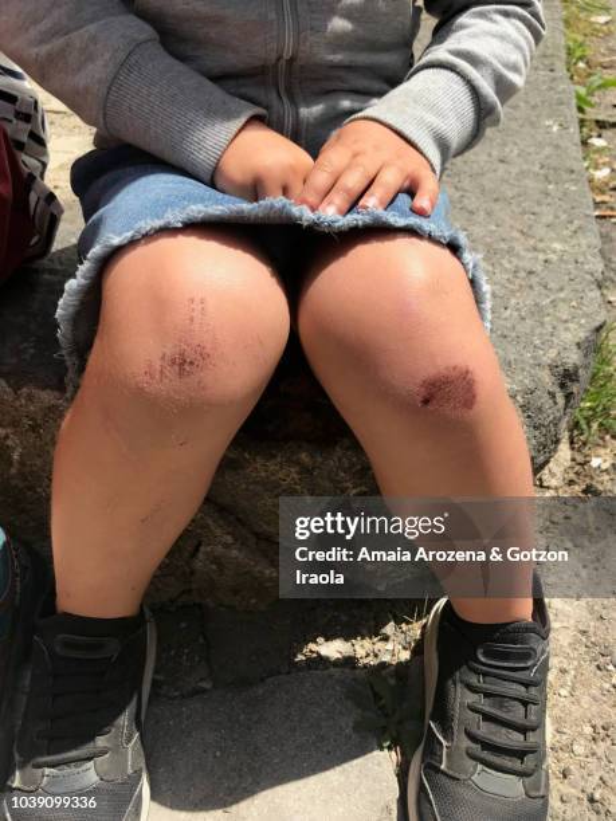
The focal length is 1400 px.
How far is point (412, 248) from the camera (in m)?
0.614
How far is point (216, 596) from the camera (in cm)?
78.9
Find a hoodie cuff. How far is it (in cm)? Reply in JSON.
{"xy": [173, 112], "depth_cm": 65.2}
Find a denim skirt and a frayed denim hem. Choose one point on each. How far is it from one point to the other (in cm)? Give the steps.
Denim skirt: at (181, 201), depth: about 62.7 cm
Frayed denim hem: at (242, 213), depth: about 60.7 cm
Offset across the image: about 2.9 cm
Depth offset = 62.7 - 60.7 = 2.0 cm
Straight-line distance = sqrt(offset across the image^2 + depth offset^2) = sqrt(2.9^2 + 2.0^2) = 3.5 cm
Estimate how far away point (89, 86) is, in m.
0.657
